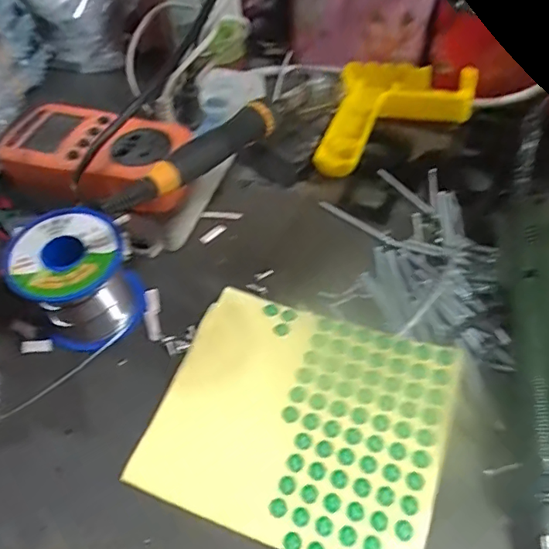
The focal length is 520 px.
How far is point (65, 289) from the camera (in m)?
0.291
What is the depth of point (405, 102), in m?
0.427
